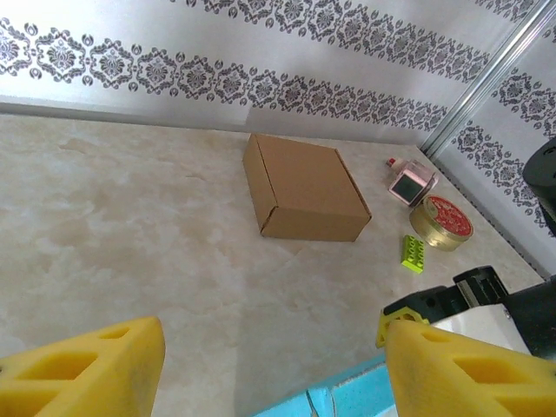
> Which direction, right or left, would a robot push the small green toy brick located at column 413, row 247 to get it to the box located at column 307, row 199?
left
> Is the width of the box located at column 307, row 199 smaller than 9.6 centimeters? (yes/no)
no
